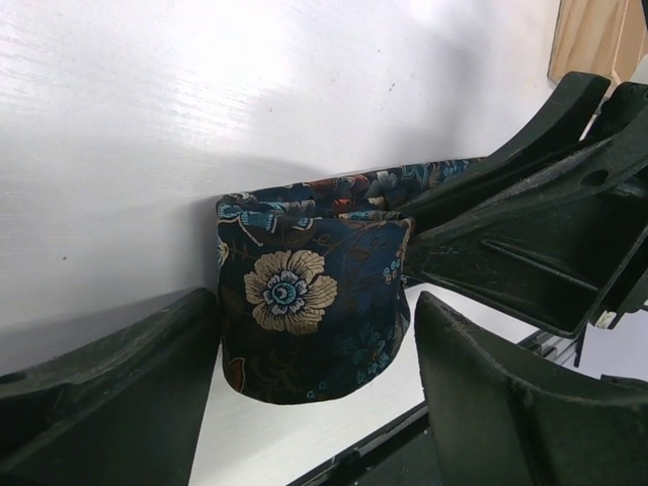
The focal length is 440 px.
In this picture, how far from the camera is the surface at <201, 407>? Tell me briefly. -> About 12.8 cm from the camera.
Compute the depth of the surface at <324, 433> in camera coordinates. Tell me briefly. -> Roughly 22.4 cm.
Compute the depth of the surface at <251, 424> in camera coordinates. Tell me briefly. -> Estimated at 18.3 cm.
